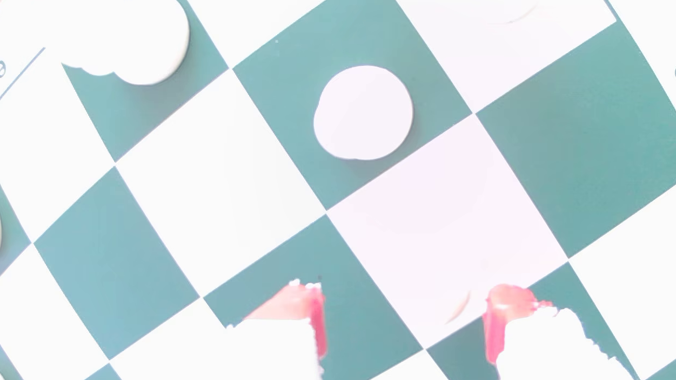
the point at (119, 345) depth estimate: 161 mm
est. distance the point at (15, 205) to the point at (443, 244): 114 mm
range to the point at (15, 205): 160 mm
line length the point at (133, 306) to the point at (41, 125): 52 mm
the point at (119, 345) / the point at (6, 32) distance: 90 mm
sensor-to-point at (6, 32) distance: 152 mm
